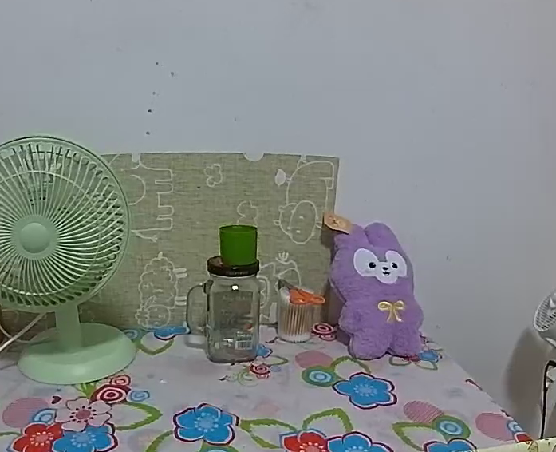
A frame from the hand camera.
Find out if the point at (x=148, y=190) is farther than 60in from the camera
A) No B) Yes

A

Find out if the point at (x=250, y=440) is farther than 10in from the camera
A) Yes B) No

A

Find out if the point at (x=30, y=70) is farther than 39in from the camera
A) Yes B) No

B

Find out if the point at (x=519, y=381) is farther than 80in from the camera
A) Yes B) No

B

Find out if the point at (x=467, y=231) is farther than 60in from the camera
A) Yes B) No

B

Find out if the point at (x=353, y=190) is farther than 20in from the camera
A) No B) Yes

B

